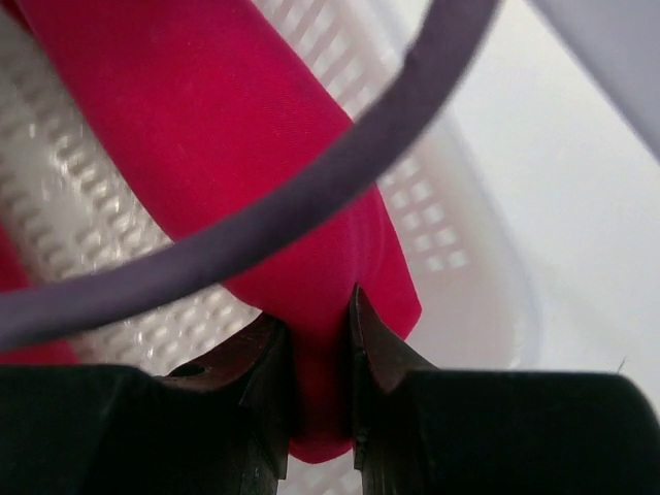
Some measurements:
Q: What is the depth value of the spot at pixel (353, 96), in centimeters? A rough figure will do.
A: 25
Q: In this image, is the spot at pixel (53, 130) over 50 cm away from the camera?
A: No.
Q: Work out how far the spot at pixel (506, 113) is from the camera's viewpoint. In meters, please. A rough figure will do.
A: 0.29
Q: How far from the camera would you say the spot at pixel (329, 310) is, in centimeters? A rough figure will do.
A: 12
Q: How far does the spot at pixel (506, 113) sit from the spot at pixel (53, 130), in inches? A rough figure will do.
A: 11
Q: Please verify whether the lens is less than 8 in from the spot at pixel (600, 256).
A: No.
